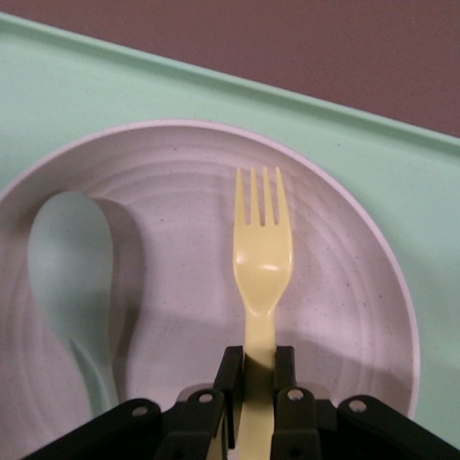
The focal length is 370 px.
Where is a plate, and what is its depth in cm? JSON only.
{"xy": [159, 176], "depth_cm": 16.6}
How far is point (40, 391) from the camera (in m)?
0.172
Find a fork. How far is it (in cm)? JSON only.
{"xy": [261, 243], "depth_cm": 15.4}
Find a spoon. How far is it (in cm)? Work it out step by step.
Position in the image: (69, 240)
Edges: (37, 305), (108, 303)
Span in pixels = √((108 - 37)² + (305 - 303)²) = 71 px
Actual span ≈ 2.8 cm
Depth = focal length × actual span / span in pixels = 370 × 2.8 / 71 = 14.6 cm
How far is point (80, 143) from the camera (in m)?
0.148
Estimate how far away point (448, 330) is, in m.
0.172
